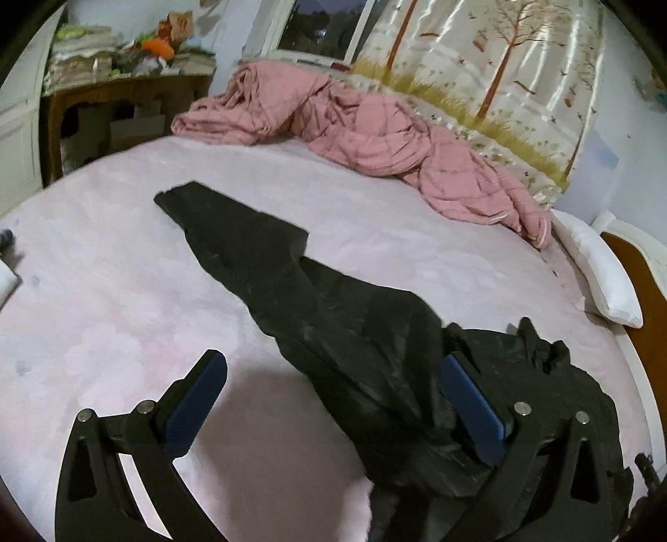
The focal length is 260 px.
Of the pair point (277, 114) and point (141, 137), the one farther out is point (141, 137).
Of the pair point (142, 356) and point (358, 144), the one farther out is point (358, 144).
Of the pair point (456, 388) and point (467, 243), the one farther out is point (467, 243).
Point (349, 269) appears at a camera distance of 14 inches.
The distance of point (142, 356) from point (277, 114) is about 28 inches.
Measured in 3D, the distance from point (349, 269) to point (358, 144) is 21 inches.
